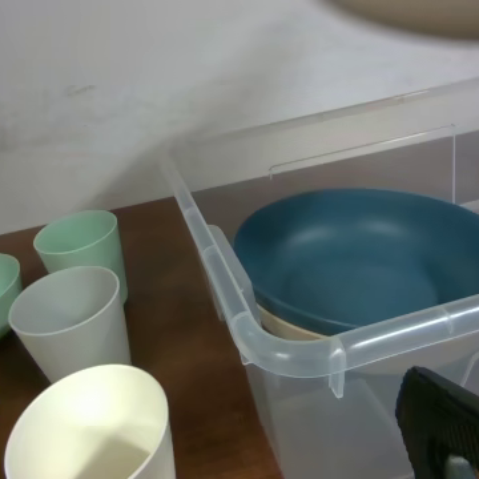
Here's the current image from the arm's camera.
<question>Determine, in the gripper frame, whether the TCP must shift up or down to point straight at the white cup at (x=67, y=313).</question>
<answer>Down</answer>
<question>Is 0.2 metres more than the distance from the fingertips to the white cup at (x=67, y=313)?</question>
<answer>No</answer>
